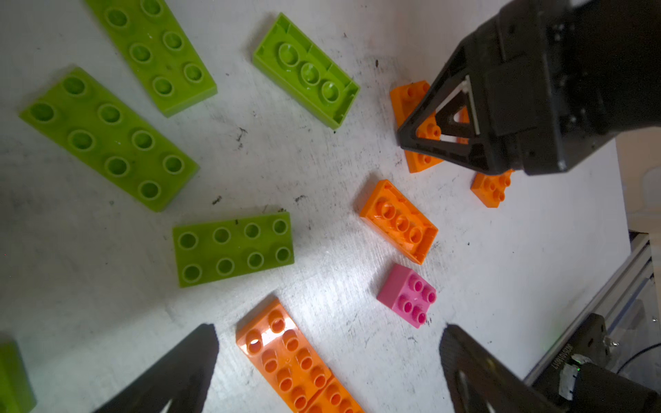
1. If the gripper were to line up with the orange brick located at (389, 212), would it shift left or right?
Right.
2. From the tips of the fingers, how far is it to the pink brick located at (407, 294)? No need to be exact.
Roughly 9 cm.
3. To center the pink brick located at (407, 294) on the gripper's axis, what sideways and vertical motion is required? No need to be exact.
Right: 6 cm / down: 4 cm.
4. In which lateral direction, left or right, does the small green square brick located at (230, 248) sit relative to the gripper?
Left.
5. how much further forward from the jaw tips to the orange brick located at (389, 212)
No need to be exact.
Roughly 9 cm.
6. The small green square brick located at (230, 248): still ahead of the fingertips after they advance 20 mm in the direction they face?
Yes.
